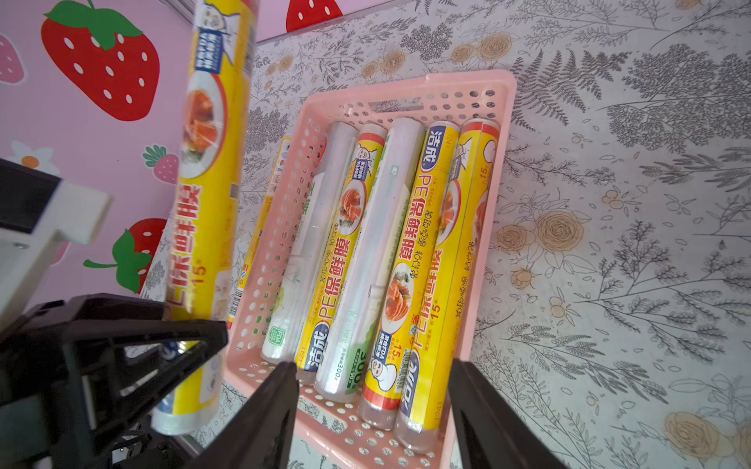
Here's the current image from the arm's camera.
TCP correction for the pink basket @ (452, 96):
Right by 80 millimetres, then up by 82 millimetres.
